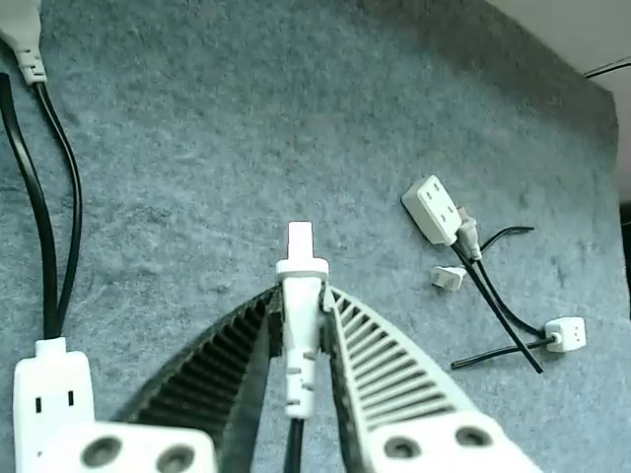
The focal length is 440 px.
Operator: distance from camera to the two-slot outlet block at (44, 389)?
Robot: About 7.9 inches
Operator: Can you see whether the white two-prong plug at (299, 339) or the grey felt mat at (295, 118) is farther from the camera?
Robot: The grey felt mat
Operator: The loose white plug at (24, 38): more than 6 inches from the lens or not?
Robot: Yes
